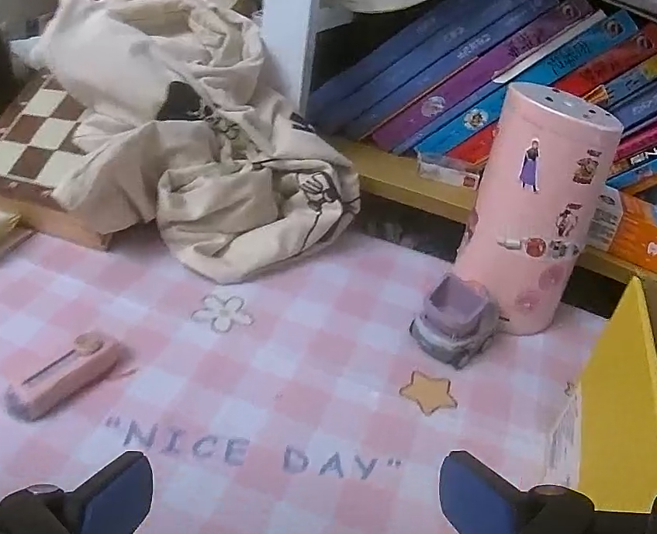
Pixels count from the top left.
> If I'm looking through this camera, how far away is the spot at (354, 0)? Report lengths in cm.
43.6
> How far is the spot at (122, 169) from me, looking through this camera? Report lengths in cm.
36.8
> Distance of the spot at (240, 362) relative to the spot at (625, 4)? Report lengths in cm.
41.9
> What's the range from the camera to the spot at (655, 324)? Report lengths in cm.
26.5
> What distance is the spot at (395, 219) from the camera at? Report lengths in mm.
515
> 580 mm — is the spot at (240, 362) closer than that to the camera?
yes
